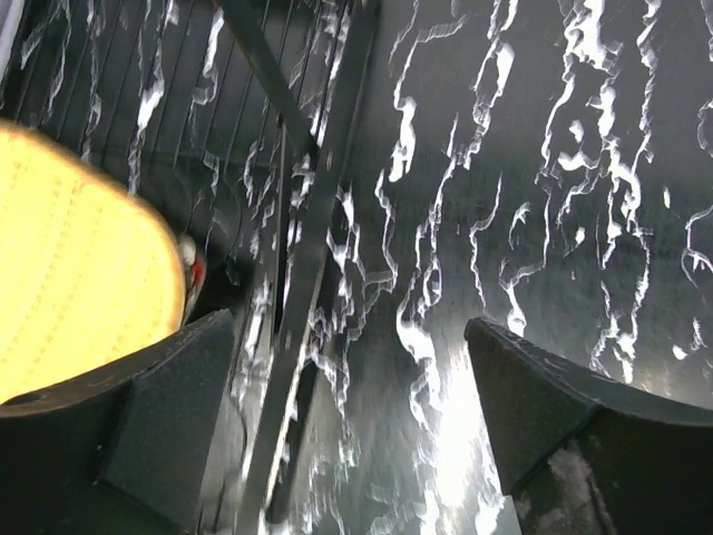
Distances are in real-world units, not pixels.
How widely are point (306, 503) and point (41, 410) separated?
231 mm

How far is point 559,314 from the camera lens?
0.868 ft

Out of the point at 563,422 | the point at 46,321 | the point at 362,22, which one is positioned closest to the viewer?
the point at 563,422

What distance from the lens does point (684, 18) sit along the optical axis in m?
0.28

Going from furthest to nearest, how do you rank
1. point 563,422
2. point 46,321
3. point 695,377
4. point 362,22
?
point 362,22, point 695,377, point 46,321, point 563,422

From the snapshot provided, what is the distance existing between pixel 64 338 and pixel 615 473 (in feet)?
0.84

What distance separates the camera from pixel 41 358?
229mm

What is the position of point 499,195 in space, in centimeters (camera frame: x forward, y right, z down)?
(27.6, 9.0, -4.8)

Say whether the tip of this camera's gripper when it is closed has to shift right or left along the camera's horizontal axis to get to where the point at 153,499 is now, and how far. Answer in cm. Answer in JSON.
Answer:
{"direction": "left", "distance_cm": 4.0}

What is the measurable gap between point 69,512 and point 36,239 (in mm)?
225

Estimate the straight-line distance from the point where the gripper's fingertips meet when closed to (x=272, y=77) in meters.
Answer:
0.09

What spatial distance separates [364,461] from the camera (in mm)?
260

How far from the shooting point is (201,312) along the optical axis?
0.903 feet

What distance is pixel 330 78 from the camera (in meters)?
0.29

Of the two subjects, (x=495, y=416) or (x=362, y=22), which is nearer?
(x=495, y=416)

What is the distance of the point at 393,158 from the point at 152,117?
0.550ft

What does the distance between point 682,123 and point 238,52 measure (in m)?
0.30

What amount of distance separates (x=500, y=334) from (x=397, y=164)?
0.18m

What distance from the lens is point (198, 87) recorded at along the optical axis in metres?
0.29

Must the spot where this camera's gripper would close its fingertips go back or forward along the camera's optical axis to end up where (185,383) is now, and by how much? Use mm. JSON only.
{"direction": "back", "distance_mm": 46}

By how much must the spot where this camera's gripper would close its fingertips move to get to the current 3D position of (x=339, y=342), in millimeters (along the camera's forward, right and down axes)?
(121, -10, 25)

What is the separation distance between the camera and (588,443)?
0.252ft

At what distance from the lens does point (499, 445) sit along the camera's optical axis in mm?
119

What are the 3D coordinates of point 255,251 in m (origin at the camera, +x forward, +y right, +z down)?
(0.278, -0.066, -0.013)

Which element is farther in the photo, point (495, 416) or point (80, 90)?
point (80, 90)

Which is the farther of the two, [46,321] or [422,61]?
[422,61]

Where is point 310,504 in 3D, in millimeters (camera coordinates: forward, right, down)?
(259, -29, 140)
